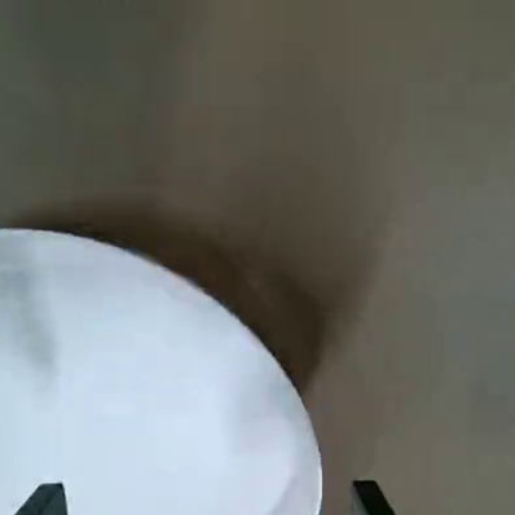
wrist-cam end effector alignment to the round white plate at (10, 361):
3.2 inches left / 1.2 inches up
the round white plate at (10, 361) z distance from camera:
7.6 inches
